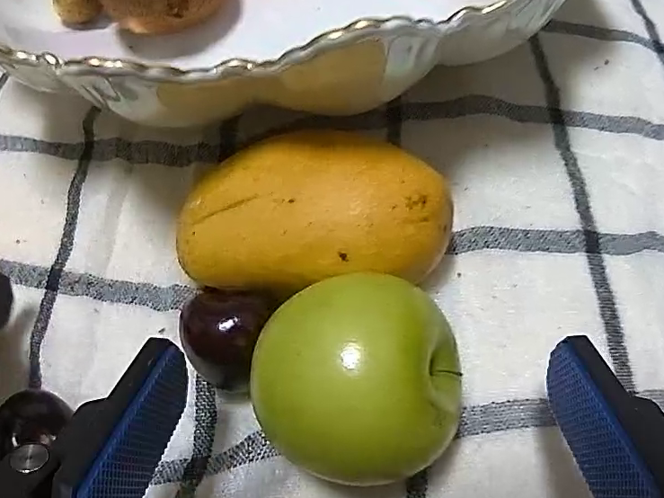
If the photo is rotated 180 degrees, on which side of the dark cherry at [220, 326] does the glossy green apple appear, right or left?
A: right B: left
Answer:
B
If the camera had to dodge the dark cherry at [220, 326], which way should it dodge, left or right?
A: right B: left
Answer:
A
